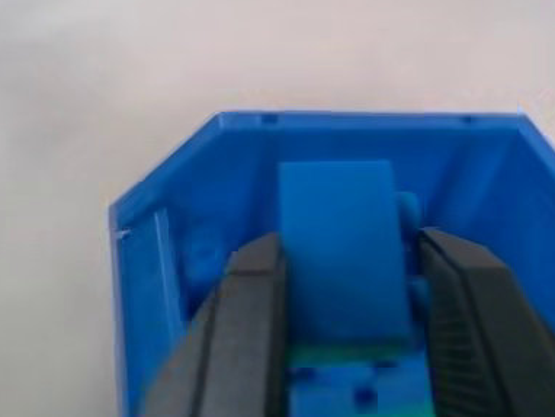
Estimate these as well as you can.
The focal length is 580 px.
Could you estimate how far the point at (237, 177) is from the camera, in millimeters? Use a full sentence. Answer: The point at (237, 177) has a depth from the camera of 211 mm.
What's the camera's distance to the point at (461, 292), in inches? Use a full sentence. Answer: Relative to the camera, the point at (461, 292) sits at a depth of 2.8 in.
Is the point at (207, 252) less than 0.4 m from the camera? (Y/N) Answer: Y
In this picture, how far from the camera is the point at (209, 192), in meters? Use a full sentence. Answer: The depth of the point at (209, 192) is 0.212 m.
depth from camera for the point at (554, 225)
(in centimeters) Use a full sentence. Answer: From the viewpoint of this photo, the point at (554, 225) is 21.8 cm away.
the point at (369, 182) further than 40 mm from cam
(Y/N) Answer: Y
